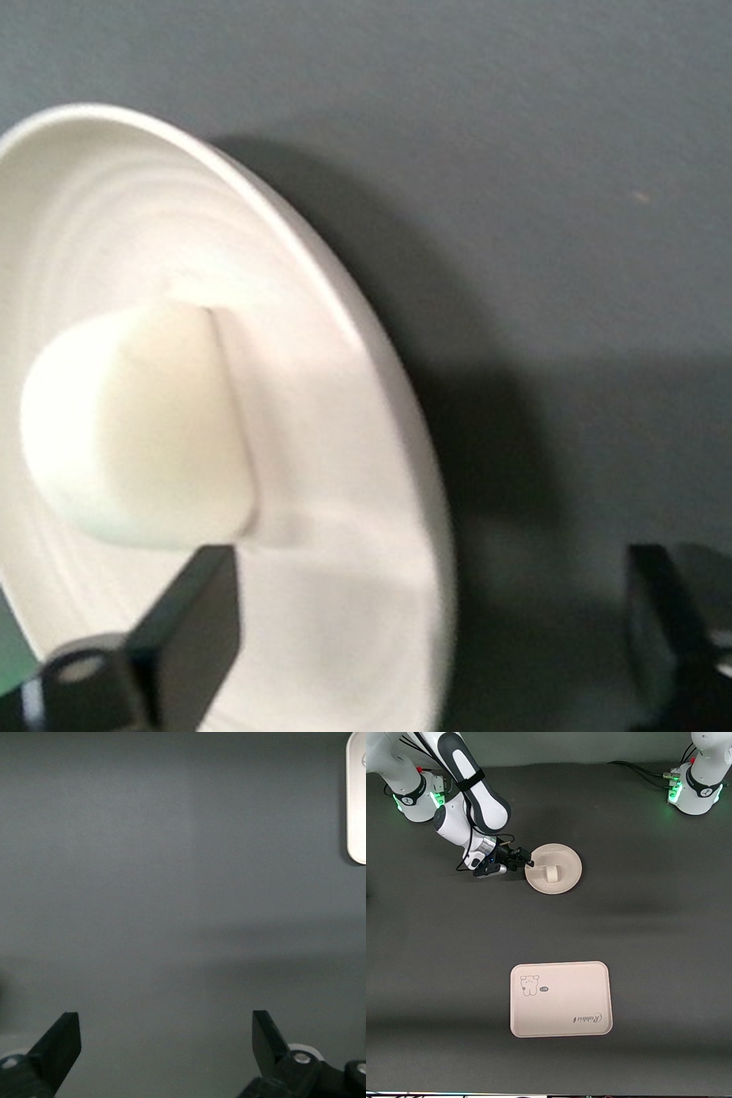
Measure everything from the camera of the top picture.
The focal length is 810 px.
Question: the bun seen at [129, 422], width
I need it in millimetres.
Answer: 52 mm.

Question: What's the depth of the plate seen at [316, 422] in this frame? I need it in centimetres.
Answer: 19.3 cm.

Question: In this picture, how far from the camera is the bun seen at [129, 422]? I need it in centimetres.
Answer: 18.7 cm.

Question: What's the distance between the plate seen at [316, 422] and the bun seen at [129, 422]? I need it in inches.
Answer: 1.7 in.

